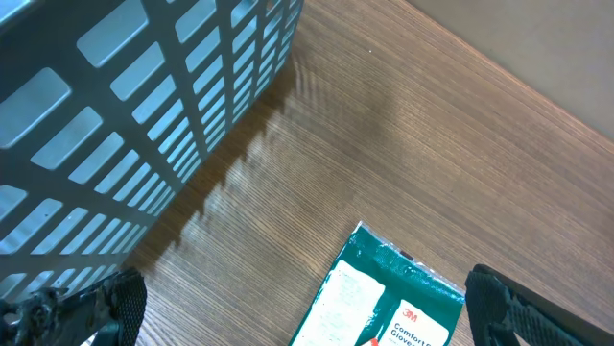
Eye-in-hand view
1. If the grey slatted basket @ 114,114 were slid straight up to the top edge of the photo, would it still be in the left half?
yes
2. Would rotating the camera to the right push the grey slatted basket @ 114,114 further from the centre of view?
yes
